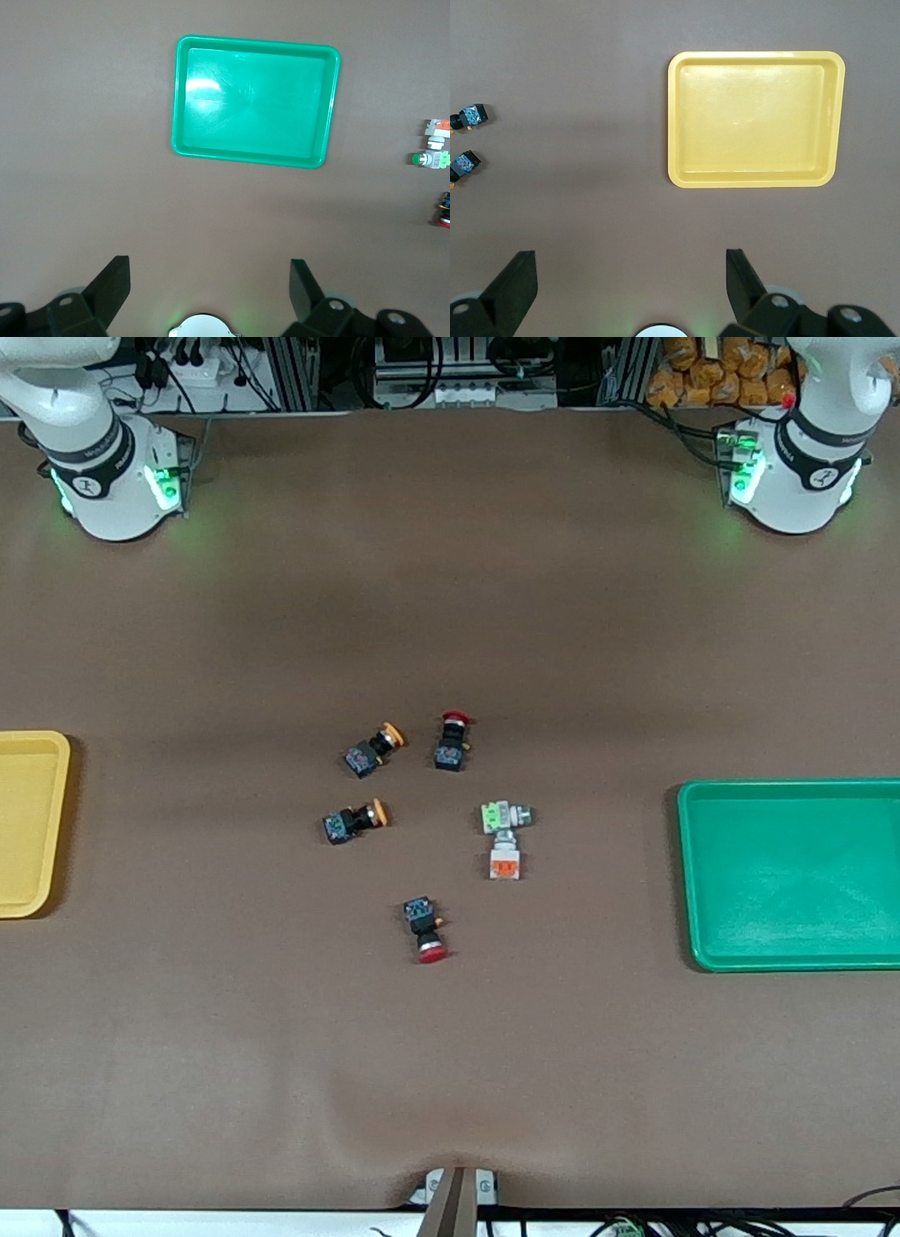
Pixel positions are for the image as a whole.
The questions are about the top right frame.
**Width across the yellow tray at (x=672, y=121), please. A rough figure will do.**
34 centimeters

